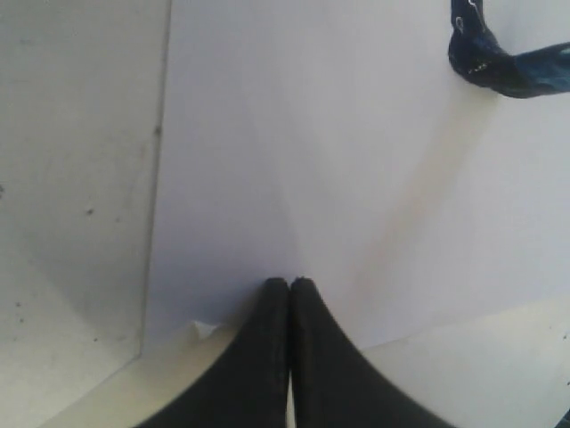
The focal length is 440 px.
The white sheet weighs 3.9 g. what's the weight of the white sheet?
3.9 g
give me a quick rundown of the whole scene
The camera looks down past dark gripper fingers at a large white sheet lying on a pale surface. A shiny dark blue object pokes in at the upper right, casting a soft shadow on the sheet. The view is a bit blurry, and there's little else around.
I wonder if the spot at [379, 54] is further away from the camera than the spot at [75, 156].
yes
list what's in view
A white sheet, a shiny dark blue object, a pale speckled surface and the dark gripper tips.
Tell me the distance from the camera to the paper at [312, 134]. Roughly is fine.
5 in
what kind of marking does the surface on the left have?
It's pale with small dark specks scattered over it.
